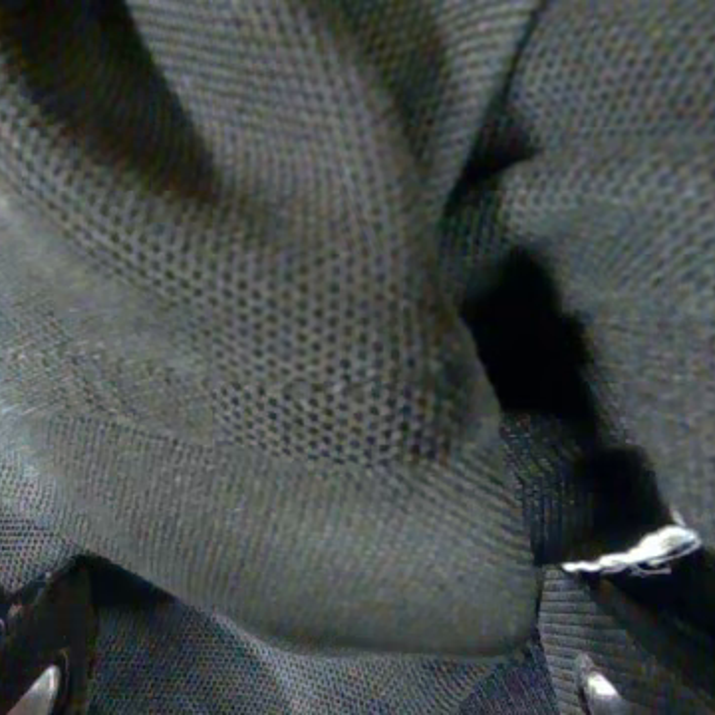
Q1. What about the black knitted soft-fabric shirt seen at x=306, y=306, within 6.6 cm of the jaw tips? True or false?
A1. True.

